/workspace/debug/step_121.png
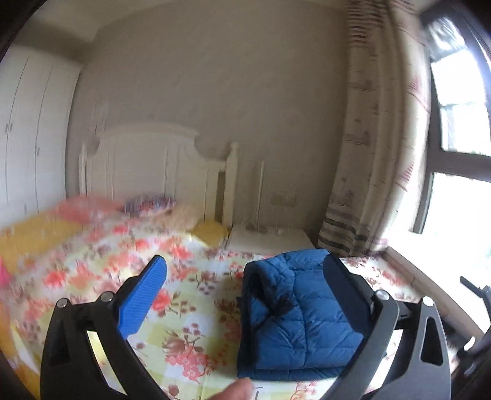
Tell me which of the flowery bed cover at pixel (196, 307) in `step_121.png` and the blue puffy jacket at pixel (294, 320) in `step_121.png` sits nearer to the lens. blue puffy jacket
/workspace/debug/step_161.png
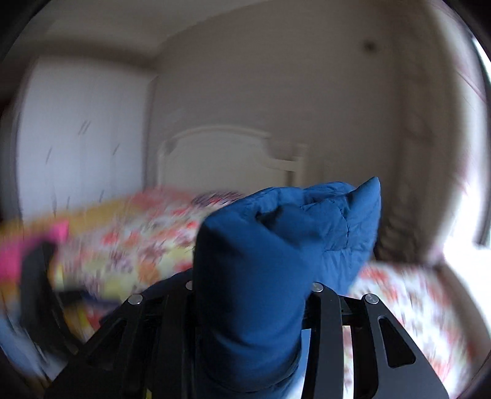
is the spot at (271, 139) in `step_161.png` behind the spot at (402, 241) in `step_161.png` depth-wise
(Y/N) Y
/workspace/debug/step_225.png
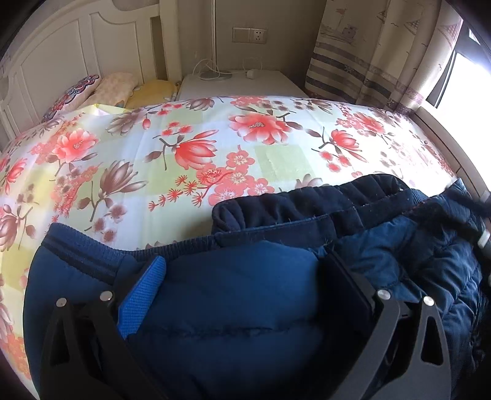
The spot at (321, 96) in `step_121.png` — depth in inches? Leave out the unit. 44.3
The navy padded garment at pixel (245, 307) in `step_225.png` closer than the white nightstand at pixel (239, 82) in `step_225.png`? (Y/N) Y
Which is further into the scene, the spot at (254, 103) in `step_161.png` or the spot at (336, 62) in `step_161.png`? spot at (254, 103) in `step_161.png`
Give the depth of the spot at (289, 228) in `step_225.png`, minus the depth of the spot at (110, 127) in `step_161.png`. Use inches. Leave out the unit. -54.2
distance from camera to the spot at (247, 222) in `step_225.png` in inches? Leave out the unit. 5.5
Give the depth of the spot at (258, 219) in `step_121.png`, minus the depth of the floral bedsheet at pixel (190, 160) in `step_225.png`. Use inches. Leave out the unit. 46.0
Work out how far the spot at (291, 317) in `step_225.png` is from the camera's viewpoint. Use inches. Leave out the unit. 3.3
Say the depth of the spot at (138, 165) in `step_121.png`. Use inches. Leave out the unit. 50.9
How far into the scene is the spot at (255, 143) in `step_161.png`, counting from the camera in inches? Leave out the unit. 54.3
